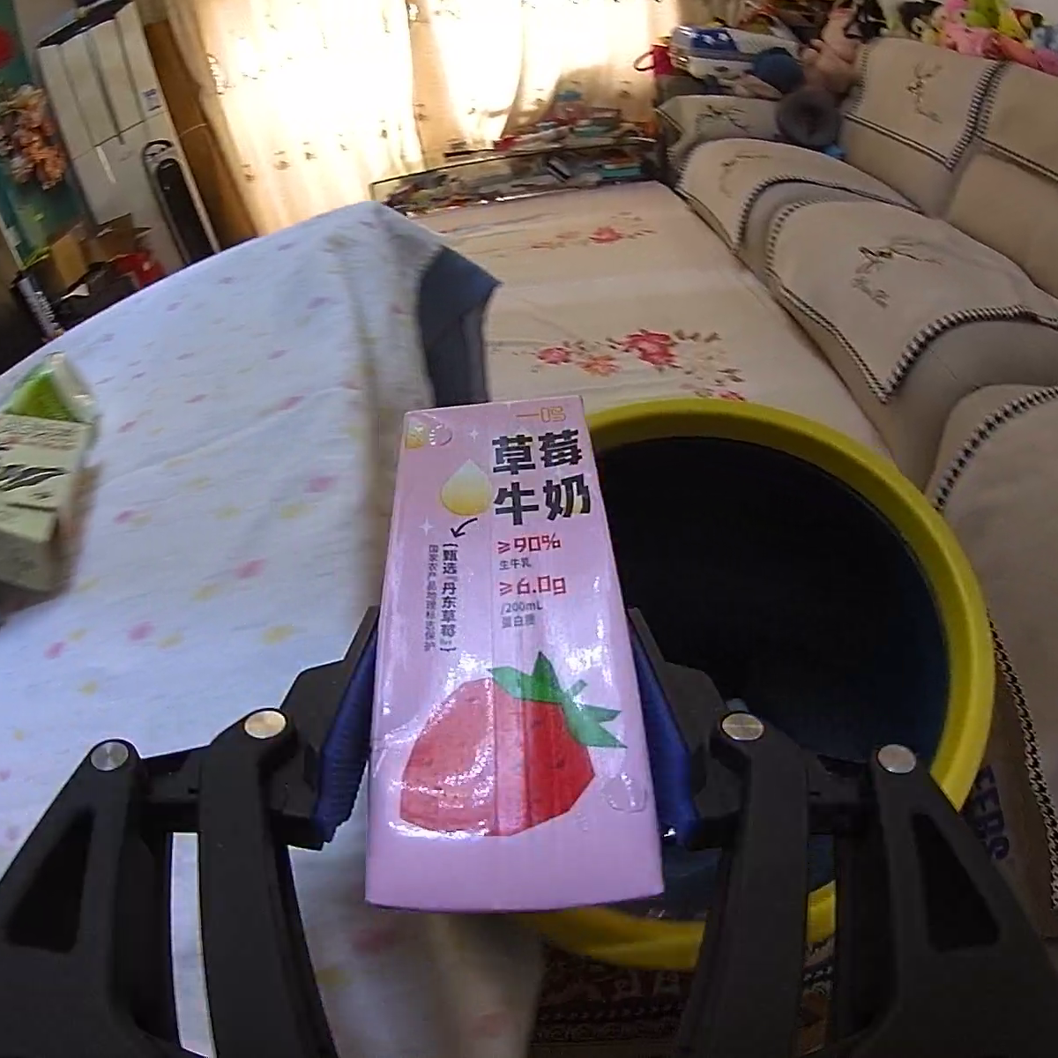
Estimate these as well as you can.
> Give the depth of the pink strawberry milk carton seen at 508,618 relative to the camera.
About 104 mm.
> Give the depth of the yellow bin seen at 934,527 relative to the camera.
About 172 mm.
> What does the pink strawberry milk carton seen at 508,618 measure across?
50 mm, roughly.
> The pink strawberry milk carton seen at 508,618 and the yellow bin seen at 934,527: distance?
I'd say 191 mm.
